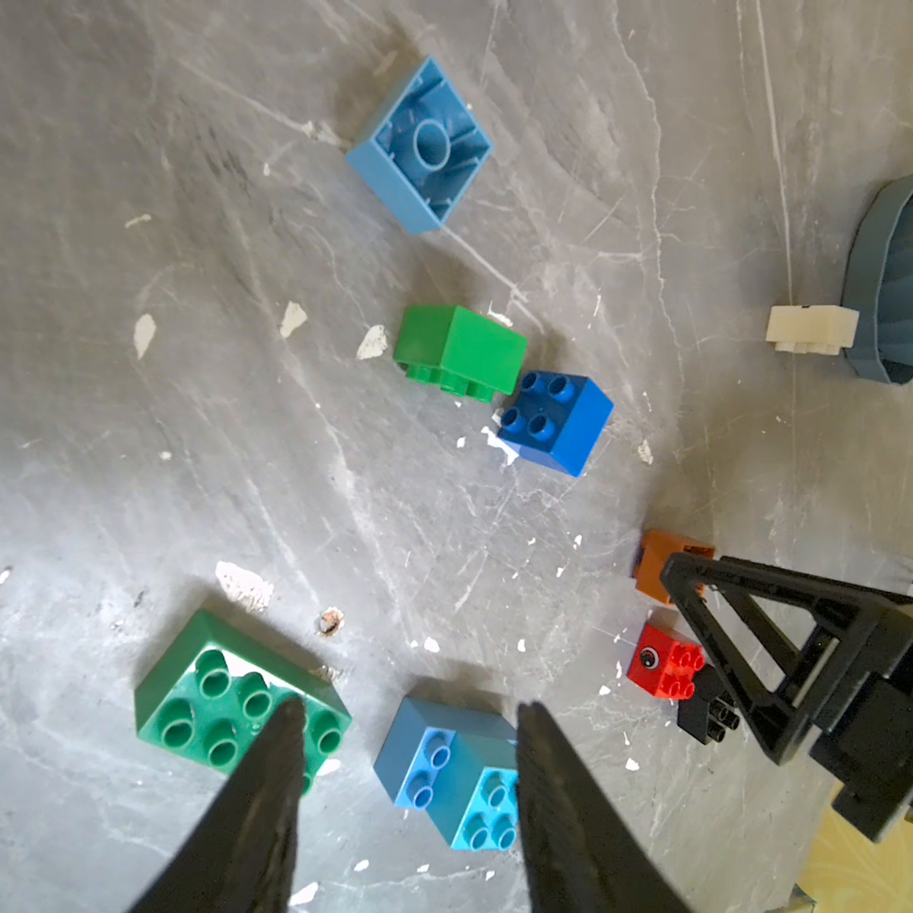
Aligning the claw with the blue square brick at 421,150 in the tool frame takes 0.006m to the right and 0.093m up.
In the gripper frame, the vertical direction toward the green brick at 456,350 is up.
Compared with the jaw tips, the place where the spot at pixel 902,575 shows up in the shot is higher.
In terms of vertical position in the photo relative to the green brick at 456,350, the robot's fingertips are further down.
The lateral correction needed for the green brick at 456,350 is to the right.
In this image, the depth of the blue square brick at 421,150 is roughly 0.160m.
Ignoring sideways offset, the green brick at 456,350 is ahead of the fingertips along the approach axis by 0.093m.
